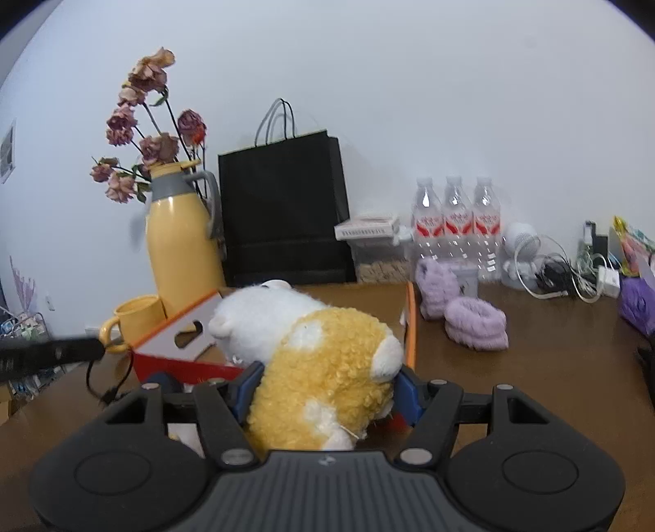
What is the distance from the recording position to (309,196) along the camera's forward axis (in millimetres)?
543

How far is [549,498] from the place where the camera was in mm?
35

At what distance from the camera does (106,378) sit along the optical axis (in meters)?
0.382

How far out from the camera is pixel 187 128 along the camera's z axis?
1.531 feet

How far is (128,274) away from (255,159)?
656 mm

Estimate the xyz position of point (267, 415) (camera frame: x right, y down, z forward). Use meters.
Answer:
(-0.023, 0.045, 0.106)

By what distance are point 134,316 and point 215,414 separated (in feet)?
1.581

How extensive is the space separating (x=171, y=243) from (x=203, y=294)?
0.111 meters

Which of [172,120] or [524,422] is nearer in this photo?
[524,422]

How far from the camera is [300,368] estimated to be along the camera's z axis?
4.61 inches

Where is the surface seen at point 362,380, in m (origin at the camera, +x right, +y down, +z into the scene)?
(0.014, 0.034, 0.116)

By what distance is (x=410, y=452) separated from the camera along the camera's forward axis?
58 millimetres

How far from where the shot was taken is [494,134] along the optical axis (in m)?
0.509

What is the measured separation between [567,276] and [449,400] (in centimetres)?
60.9

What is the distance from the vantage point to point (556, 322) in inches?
15.21

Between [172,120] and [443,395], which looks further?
[172,120]

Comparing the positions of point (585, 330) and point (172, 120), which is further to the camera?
point (172, 120)

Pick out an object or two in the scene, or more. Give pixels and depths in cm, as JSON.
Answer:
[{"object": "white-and-yellow plush toy", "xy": [311, 352], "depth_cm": 12.1}, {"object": "table", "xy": [553, 368], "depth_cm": 28.8}]
